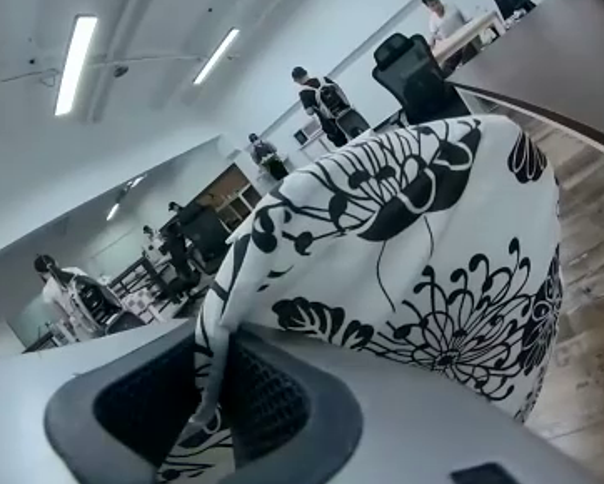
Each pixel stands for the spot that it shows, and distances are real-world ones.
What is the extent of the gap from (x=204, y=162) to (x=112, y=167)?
3.023m

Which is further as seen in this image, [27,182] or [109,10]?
[27,182]

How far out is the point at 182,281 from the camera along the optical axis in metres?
2.871

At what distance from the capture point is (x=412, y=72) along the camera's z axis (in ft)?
5.977

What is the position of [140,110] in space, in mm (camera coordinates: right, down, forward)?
(-3029, -2565, 3811)

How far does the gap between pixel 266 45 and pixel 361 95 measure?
7.050 feet

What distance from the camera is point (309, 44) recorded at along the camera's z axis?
4080 mm

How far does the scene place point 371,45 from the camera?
3936 millimetres

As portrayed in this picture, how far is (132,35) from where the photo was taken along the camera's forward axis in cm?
200.7

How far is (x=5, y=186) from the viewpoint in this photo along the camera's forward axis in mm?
1785

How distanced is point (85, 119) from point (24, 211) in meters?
1.873

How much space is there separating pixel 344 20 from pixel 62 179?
5522mm

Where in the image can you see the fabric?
[424,262]

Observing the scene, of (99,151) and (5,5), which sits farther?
(99,151)

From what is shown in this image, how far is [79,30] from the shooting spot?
1.027 meters

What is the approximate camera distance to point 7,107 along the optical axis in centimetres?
142.1

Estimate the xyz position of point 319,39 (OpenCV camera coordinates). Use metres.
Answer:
(0.590, -3.690, 3.988)

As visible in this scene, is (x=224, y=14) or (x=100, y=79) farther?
(x=224, y=14)
